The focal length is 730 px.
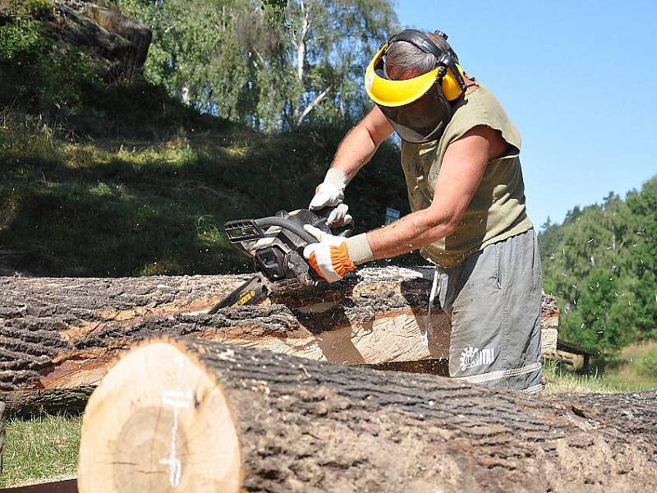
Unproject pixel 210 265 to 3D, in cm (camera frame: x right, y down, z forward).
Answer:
(-147, 24, 908)

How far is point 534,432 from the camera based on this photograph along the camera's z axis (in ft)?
8.05

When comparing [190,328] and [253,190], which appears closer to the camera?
[190,328]

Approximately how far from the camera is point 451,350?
11.6 ft

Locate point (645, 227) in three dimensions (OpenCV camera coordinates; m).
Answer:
(7.80, -0.47, 17.91)

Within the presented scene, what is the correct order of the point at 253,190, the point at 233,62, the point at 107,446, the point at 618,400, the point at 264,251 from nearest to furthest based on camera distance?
the point at 107,446, the point at 618,400, the point at 264,251, the point at 253,190, the point at 233,62

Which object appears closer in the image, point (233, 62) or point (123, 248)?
point (123, 248)

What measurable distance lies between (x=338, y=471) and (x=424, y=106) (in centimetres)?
183

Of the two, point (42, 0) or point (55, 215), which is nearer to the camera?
point (55, 215)

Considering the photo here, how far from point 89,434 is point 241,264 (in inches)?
291

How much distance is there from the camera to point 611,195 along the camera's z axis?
2798 centimetres

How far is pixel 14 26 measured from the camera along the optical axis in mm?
12031

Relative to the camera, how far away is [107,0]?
1798cm

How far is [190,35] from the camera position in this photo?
3114 cm

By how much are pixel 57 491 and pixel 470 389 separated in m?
1.83

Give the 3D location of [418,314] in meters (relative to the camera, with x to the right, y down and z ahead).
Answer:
(0.57, 0.43, 4.62)

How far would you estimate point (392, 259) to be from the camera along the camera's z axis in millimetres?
10984

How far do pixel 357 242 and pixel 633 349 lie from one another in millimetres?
12655

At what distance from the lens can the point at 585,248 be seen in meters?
21.8

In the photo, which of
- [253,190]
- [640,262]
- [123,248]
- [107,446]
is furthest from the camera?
[640,262]

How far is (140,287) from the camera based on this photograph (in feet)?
13.9

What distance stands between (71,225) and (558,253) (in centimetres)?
1835

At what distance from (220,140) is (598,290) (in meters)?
8.62
